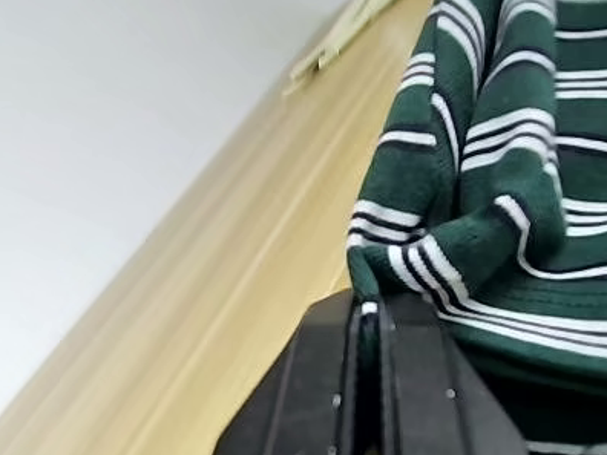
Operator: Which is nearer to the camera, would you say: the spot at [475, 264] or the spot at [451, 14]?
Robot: The spot at [475, 264]
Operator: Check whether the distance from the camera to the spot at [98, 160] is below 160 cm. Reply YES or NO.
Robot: YES
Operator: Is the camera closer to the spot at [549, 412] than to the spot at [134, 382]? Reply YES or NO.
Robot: YES
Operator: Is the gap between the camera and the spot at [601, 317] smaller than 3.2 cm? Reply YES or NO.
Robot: NO
